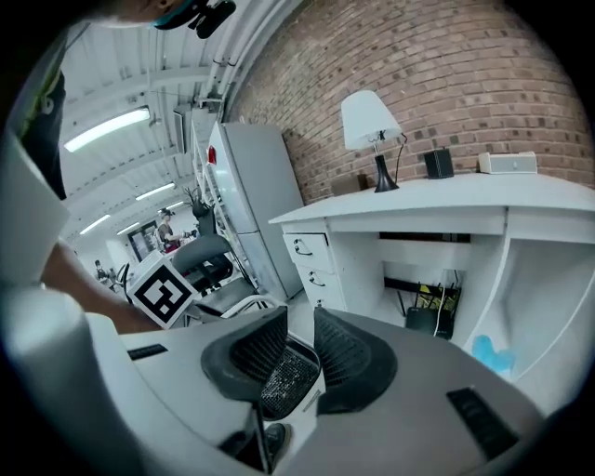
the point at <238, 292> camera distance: 31.2 in
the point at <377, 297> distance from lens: 34.1 in
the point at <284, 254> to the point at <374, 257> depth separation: 14.3 in
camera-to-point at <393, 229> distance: 13.3 in
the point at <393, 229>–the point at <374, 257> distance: 19.7 in
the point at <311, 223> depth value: 22.2 in
